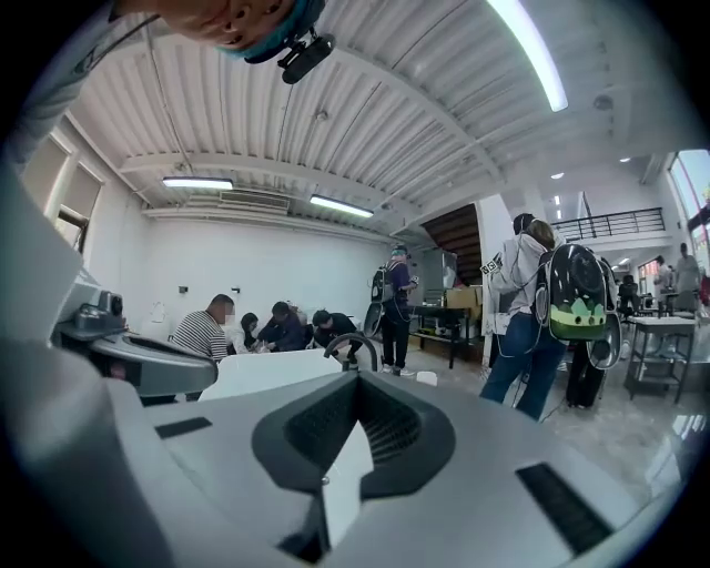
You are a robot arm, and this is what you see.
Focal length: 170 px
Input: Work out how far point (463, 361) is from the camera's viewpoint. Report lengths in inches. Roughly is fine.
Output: ~90 in
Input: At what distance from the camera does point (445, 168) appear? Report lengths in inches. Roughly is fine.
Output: ~80 in
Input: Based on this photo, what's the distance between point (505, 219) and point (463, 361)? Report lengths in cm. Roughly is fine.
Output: ~328 cm
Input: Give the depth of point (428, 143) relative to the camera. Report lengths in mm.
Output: ~1628 mm
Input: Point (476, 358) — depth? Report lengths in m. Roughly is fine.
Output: ~2.15 m
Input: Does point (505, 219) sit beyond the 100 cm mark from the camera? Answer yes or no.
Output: yes
